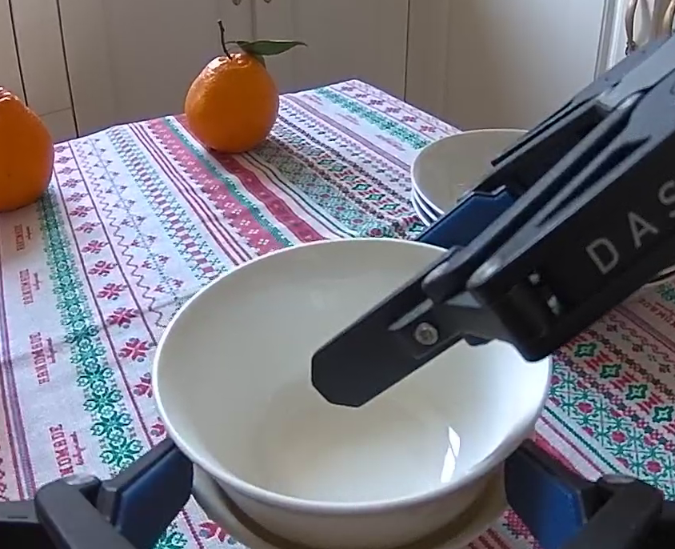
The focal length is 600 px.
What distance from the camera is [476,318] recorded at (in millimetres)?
112

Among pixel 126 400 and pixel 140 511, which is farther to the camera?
pixel 126 400

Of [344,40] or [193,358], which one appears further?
[344,40]

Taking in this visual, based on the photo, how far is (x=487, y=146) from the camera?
41.5 cm

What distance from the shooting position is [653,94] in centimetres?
11.4

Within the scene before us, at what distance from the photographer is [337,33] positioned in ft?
4.016

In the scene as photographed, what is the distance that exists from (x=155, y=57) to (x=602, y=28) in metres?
0.806

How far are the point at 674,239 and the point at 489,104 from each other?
114.5 cm

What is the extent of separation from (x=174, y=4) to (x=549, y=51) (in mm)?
694

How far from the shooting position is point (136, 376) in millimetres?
271

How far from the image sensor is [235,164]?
47.1cm

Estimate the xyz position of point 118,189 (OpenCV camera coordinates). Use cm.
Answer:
(-16.9, -6.7, 43.9)

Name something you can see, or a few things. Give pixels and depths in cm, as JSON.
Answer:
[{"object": "white bowl", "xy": [332, 448], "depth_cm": 17.8}]

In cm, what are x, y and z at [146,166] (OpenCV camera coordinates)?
(-15.6, -8.9, 46.7)

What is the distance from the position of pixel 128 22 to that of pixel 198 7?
140mm

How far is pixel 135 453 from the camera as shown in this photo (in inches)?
9.14

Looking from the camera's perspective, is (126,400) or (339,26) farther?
(339,26)

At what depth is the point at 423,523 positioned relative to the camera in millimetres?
120
